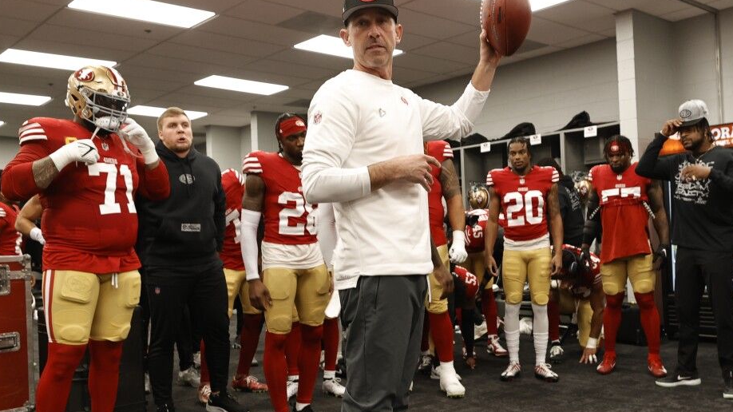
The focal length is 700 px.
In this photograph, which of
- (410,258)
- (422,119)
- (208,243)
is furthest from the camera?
(208,243)

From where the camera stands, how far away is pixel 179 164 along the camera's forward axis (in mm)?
3842

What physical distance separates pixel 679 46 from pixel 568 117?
177 centimetres

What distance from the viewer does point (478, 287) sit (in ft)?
17.4

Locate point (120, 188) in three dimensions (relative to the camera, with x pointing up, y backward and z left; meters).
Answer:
(0.08, -3.05, 1.04)

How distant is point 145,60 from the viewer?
9.45m

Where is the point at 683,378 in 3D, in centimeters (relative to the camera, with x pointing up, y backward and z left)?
(-109, -430, -199)

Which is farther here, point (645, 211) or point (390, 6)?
point (645, 211)

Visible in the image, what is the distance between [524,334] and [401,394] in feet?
17.2

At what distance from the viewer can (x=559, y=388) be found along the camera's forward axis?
14.6 ft

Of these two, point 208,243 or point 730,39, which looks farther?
point 730,39

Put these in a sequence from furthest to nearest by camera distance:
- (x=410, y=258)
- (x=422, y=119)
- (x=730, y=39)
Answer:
1. (x=730, y=39)
2. (x=422, y=119)
3. (x=410, y=258)

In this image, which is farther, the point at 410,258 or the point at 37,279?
the point at 37,279

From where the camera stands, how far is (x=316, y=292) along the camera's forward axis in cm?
349

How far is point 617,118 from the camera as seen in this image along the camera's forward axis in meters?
8.84

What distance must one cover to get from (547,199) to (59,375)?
10.7ft

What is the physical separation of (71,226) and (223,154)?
39.2ft

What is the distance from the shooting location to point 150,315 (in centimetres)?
384

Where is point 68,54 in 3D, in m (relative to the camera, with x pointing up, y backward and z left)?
(1.92, -9.03, 3.74)

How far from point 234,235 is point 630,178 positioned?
2834mm

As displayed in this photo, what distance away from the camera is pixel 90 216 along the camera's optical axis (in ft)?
9.63

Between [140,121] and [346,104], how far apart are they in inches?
486

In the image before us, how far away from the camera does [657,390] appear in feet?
13.8
